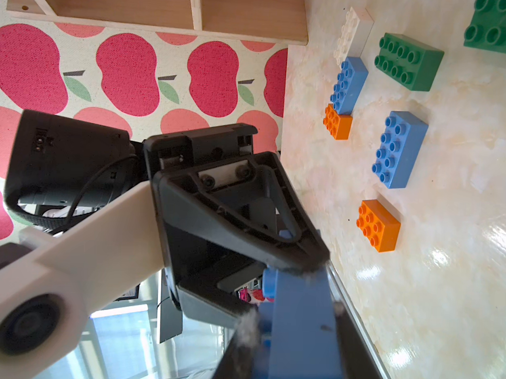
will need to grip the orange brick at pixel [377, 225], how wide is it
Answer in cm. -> Roughly 3.6 cm.
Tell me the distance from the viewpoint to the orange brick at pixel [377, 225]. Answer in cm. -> Roughly 27.5 cm.
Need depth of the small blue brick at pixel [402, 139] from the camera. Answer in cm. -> Roughly 24.1 cm.
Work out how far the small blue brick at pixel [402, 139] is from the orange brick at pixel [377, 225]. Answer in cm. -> Roughly 8.5 cm.
